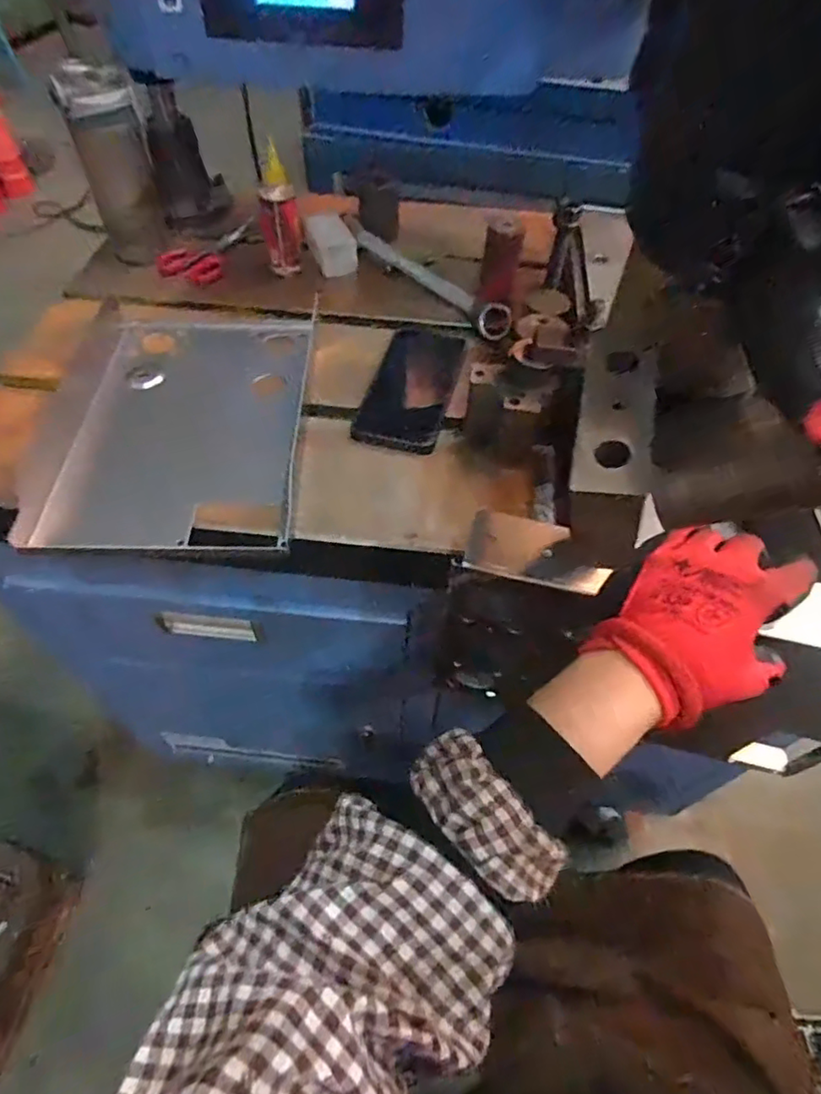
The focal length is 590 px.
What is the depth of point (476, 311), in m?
0.667
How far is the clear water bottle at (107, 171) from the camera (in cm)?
67.7
